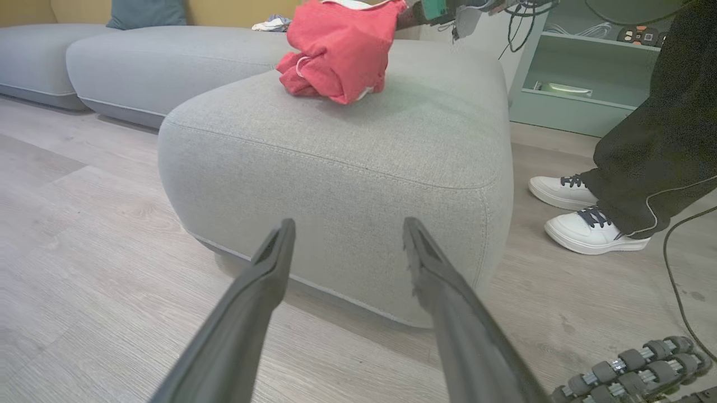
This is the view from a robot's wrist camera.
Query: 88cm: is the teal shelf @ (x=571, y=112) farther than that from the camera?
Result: yep
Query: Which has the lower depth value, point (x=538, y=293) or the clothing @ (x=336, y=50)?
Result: the clothing @ (x=336, y=50)
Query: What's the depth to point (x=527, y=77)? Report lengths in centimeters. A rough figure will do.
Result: 141cm
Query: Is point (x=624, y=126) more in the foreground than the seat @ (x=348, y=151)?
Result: nope
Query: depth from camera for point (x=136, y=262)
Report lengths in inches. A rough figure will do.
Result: 24in
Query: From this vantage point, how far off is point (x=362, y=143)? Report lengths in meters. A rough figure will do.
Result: 0.34m
